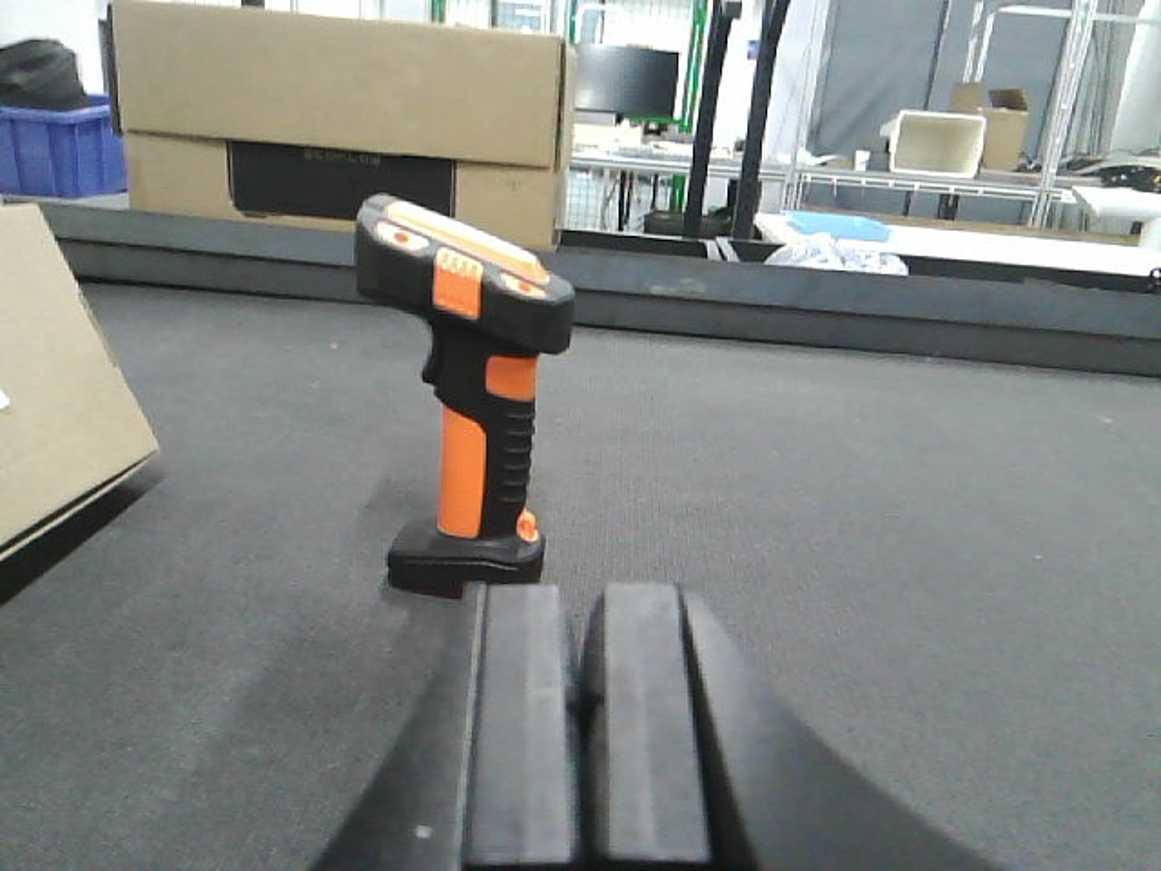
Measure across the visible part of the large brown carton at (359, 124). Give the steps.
True span ≈ 47.9 cm
Edges: (117, 101), (570, 144)
Apparent span = sqrt((570 - 117)^2 + (144 - 101)^2) = 455 px
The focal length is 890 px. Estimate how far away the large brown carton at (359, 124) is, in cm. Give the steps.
Distance from the camera = focal length * true span / apparent span = 890 * 47.9 / 455 = 93.7 cm
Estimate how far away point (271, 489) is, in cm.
53.1
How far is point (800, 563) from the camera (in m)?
0.50
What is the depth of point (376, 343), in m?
0.84
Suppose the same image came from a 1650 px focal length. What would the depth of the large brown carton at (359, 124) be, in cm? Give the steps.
Distance from the camera = focal length * true span / apparent span = 1650 * 47.9 / 455 = 173.7 cm
